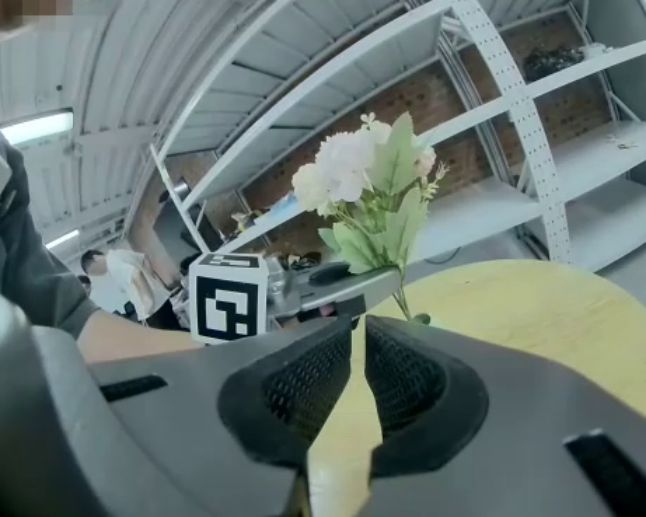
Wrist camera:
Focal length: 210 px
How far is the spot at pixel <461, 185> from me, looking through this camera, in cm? 115.5
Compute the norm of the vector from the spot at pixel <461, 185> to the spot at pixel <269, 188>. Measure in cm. 154.3
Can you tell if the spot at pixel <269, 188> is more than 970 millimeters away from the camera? Yes
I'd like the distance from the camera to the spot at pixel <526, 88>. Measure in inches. 14.3
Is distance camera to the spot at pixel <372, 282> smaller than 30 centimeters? Yes
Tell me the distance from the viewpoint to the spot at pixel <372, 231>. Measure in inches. 7.4
